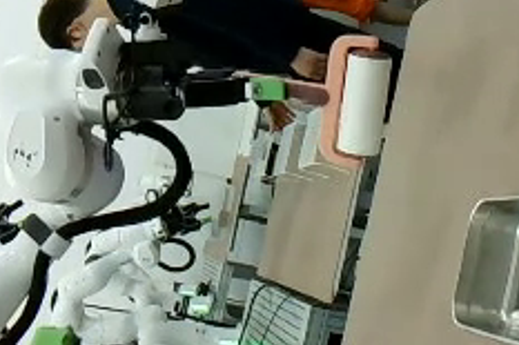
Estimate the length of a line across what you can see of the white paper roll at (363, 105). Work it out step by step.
True size ≈ 10.0 cm
Edges: (356, 155), (370, 56)
Size in pixels = √((370 − 356)² + (155 − 56)²) = 100 px
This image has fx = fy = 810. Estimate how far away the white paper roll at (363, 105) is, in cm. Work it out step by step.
Depth = focal length × true size ÷ size in pixels = 810 × 10.0 ÷ 100 = 81.0 cm
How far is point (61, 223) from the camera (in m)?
0.911
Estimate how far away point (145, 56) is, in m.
0.842
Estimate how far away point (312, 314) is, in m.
2.109
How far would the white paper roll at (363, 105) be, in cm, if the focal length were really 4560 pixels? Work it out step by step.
Depth = focal length × true size ÷ size in pixels = 4560 × 10.0 ÷ 100 = 456.0 cm
